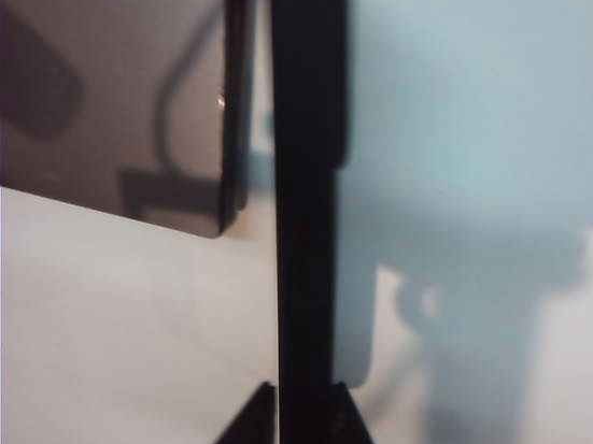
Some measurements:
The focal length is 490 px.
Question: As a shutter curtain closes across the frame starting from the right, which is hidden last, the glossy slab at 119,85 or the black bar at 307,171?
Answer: the glossy slab

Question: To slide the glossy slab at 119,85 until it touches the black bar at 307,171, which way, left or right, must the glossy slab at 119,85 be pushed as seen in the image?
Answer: right

